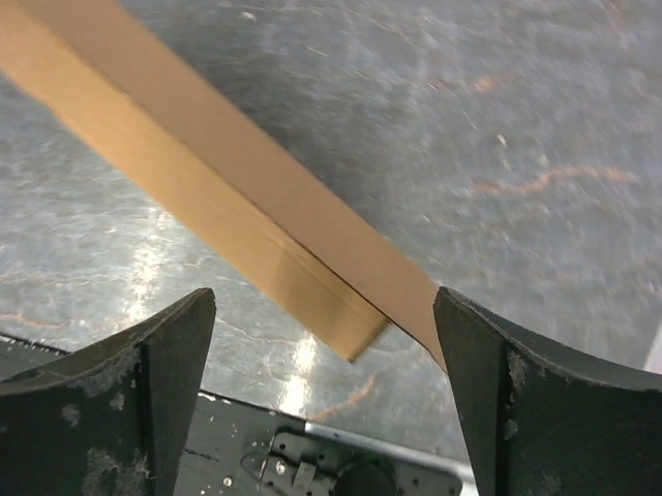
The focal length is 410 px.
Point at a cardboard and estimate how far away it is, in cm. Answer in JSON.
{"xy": [114, 83], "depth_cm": 18.3}
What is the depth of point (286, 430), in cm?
40.0
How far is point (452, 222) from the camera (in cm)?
39.7
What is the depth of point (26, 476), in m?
0.061
